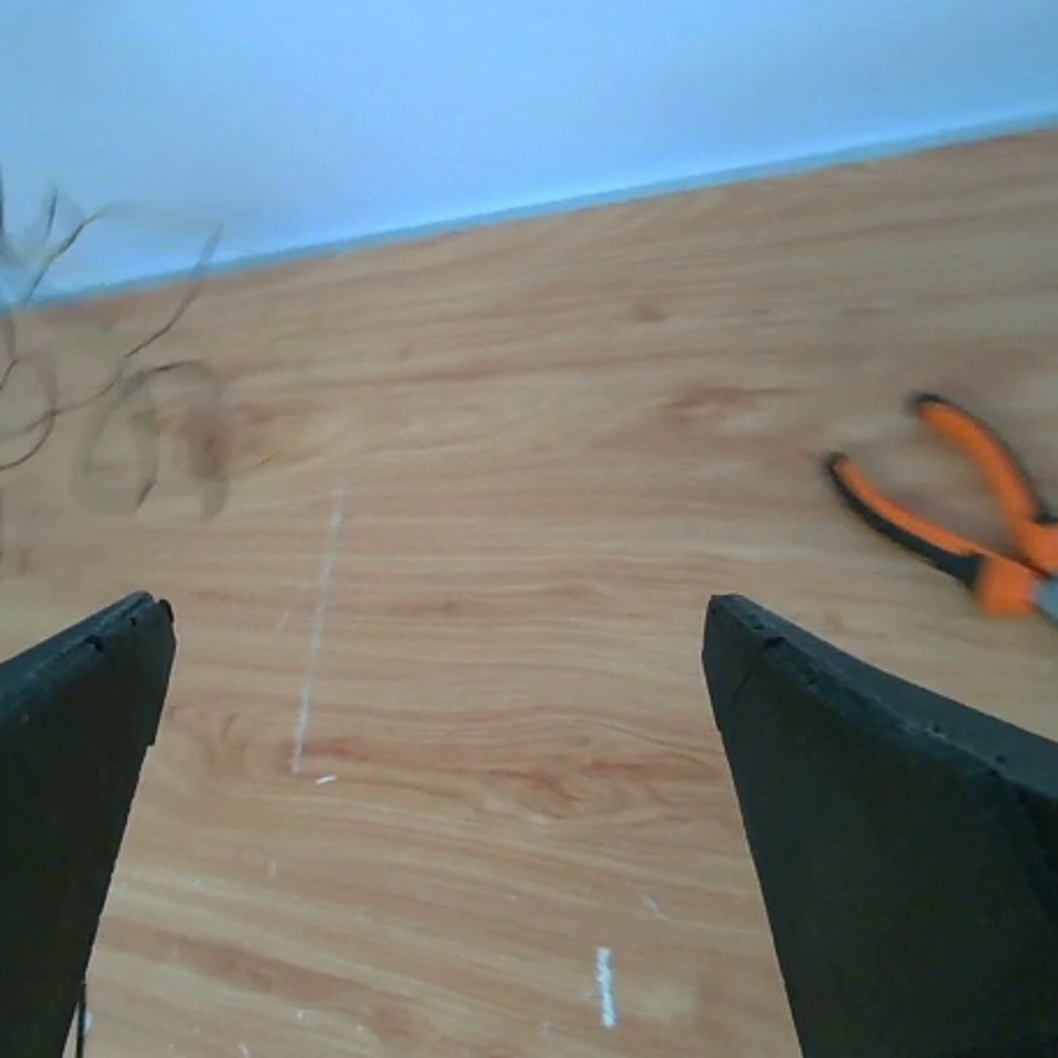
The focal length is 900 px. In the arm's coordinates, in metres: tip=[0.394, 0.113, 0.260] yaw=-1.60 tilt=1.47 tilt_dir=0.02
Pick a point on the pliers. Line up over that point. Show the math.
Pliers: at (1052, 584)
Spot straight below the gripper: (703, 885)
Error right in the image ≈ 0.141 m
Error up in the image ≈ 0.084 m
Image right, in the arm's axes = (cos(yaw), sin(yaw)) = (cos(-1.60), sin(-1.60)) = (-0.029, -1.000)
Image up, in the arm's axes = (-sin(yaw), cos(yaw)) = (1.000, -0.029)
Move = error right × image right + error up × image up = 0.141 × (-0.029, -1.000) + 0.084 × (1.000, -0.029) = (0.080, -0.143) m
New position = tip + move = (0.394, 0.113) + (0.080, -0.143) = (0.474, -0.030) m
Distance to move = √(0.080² + (-0.143)²) = 0.164 m
Lined up to begin with (within 0.02 m)? 0.164 ≥ 0.02, so no
